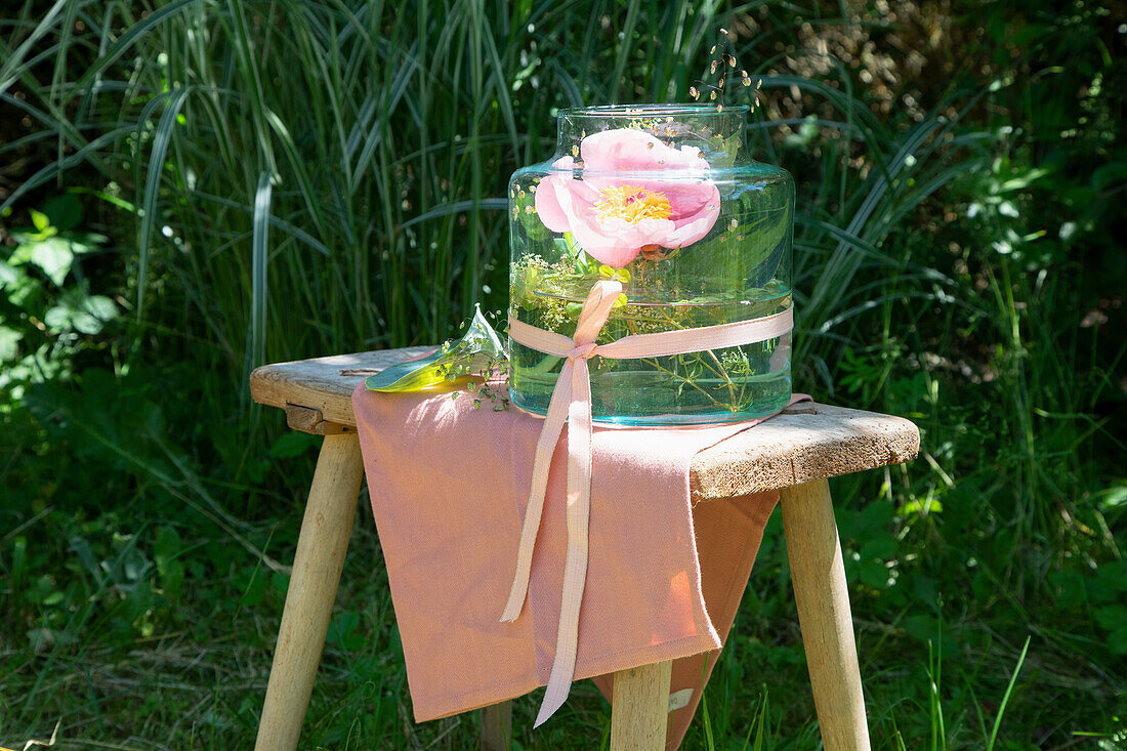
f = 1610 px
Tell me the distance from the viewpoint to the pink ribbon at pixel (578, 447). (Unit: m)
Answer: 1.087 metres.
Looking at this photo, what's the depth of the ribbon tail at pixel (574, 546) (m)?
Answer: 1.091 metres.
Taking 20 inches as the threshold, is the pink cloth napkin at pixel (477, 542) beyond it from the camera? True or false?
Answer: True.
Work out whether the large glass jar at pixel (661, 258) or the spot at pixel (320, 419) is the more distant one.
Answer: The spot at pixel (320, 419).
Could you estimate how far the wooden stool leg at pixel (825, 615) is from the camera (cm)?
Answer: 121.7 centimetres.
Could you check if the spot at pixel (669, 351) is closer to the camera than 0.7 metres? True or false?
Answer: False.
